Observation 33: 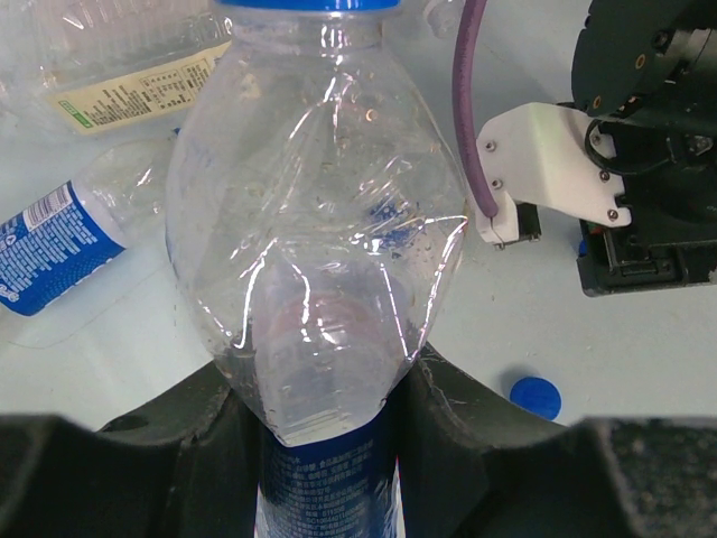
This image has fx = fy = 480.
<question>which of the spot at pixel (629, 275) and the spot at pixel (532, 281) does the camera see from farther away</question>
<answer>the spot at pixel (532, 281)</answer>
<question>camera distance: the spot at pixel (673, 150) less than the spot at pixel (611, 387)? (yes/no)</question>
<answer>yes</answer>
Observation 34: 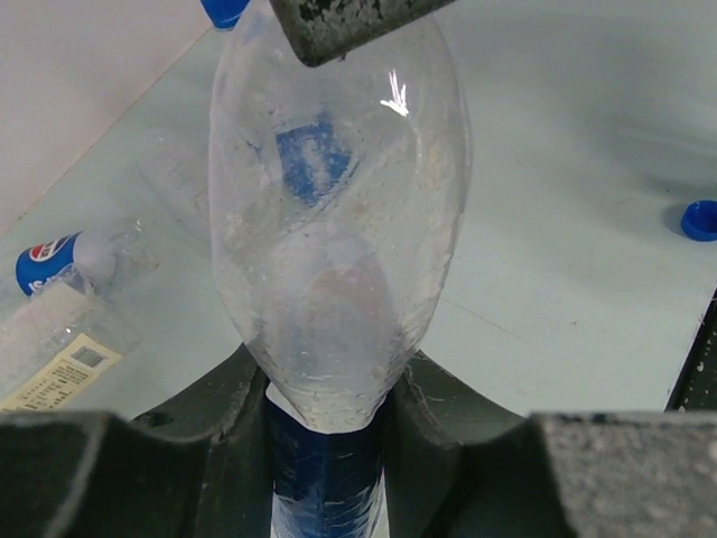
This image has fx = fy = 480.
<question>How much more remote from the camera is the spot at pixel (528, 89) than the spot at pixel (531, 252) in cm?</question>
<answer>9.1 cm</answer>
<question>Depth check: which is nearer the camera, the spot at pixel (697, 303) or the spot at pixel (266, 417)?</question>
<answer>the spot at pixel (266, 417)</answer>
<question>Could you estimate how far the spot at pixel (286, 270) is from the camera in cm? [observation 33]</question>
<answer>8.2 cm</answer>
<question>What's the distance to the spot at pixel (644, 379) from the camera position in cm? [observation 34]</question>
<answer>32.7 cm</answer>
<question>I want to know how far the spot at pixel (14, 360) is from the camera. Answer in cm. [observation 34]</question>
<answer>39.5 cm</answer>
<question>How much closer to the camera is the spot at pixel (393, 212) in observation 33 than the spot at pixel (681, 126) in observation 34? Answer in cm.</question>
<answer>33.0 cm</answer>
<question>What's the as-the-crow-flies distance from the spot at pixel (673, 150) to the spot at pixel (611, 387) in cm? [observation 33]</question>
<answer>17.5 cm</answer>
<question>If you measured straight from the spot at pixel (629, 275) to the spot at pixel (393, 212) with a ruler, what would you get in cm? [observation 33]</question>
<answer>20.5 cm</answer>
